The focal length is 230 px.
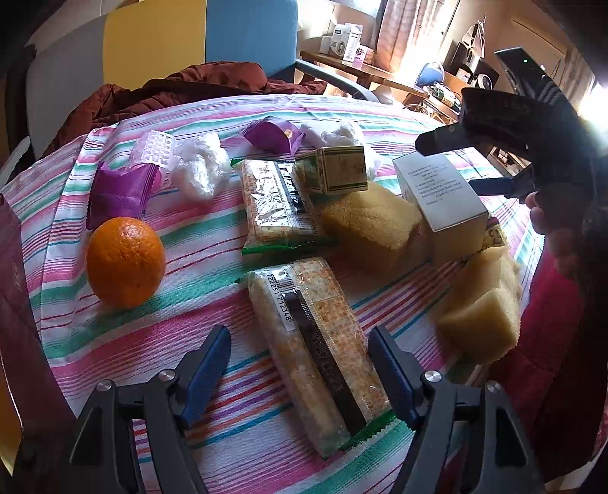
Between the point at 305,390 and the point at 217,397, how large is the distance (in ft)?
0.148

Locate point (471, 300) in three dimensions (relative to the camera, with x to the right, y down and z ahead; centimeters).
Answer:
(12.2, 2.4, 13.1)

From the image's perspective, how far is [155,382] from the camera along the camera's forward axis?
64 mm

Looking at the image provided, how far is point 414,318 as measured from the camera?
0.480 ft

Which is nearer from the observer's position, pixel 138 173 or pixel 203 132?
pixel 138 173

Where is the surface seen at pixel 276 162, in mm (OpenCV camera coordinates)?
(-19, -87, 185)

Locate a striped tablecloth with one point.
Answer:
(113, 326)

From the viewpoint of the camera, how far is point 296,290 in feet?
0.392

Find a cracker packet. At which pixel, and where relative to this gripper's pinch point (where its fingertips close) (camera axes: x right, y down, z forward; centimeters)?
(315,349), offset (0.8, 0.4, -2.7)

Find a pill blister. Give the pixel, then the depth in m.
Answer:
(153,150), 0.150 m

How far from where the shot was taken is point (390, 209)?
5.93 inches

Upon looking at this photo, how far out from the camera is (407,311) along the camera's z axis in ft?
0.486

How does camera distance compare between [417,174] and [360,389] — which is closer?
[360,389]

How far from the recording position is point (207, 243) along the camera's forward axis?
15.0cm

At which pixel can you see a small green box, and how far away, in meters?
(338, 169), 0.136 meters

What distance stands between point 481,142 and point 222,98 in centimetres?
38.0

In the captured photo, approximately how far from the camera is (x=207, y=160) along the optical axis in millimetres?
156

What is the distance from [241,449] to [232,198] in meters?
0.173

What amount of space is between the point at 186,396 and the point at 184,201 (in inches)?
5.90

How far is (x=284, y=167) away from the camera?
18.2cm

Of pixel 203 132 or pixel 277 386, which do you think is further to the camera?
pixel 203 132
